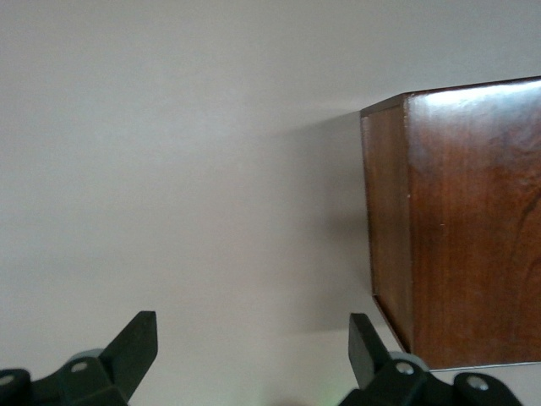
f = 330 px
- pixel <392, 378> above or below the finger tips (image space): below
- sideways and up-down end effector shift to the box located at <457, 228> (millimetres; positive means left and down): [-223, -18]
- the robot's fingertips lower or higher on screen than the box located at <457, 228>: lower
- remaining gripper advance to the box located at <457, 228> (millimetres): 214
